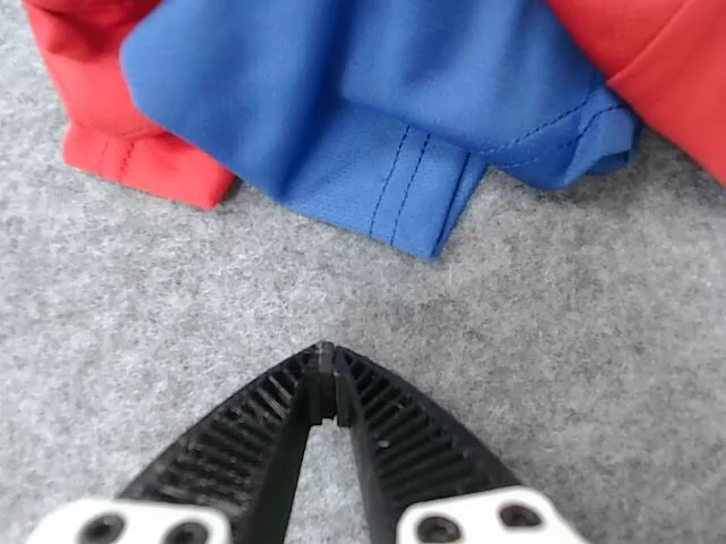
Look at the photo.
**The surface at (94, 67) closer than 30 cm to the lens?**
Yep.

**The surface at (649, 183) closer than 8.4 cm to the lens?**
Nope.

**The surface at (352, 164) closer than 7.2 cm to the lens?**
Nope.

**The surface at (101, 367) closer than 20 cm to the lens?**
Yep.

